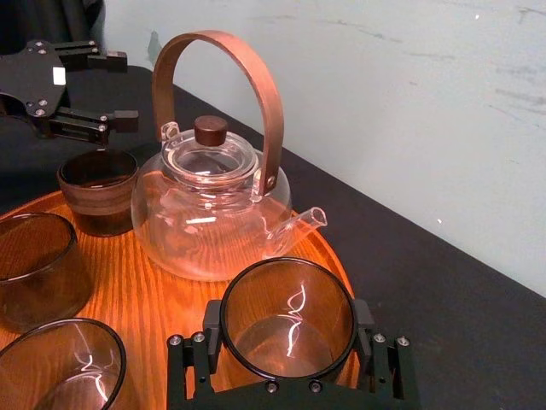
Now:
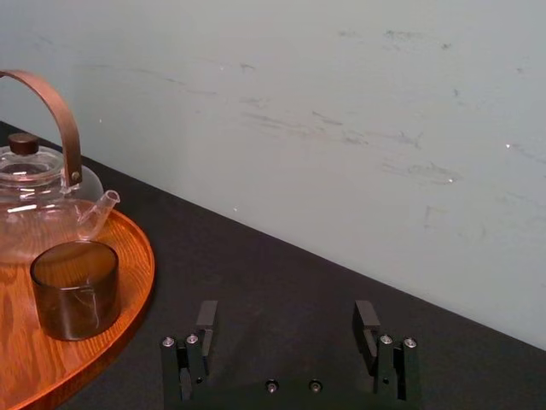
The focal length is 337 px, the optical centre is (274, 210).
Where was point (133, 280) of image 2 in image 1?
hidden
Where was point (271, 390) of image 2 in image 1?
on the gripper
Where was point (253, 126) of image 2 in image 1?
[512, 112]
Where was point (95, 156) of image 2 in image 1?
[261, 129]
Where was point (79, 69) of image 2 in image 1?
[256, 24]
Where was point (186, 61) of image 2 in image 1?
[412, 7]
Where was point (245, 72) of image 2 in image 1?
[524, 20]
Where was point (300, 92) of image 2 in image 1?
out of view
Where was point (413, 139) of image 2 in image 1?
out of view
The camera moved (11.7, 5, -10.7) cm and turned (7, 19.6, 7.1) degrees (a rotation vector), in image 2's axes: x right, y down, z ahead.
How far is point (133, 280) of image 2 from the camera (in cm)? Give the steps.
In image 1: hidden, so can't triangulate
Depth by eye ≈ 36.9 cm
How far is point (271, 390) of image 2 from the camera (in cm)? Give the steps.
In image 1: it moves with the camera, so can't triangulate
Depth by eye ≈ 12.4 cm
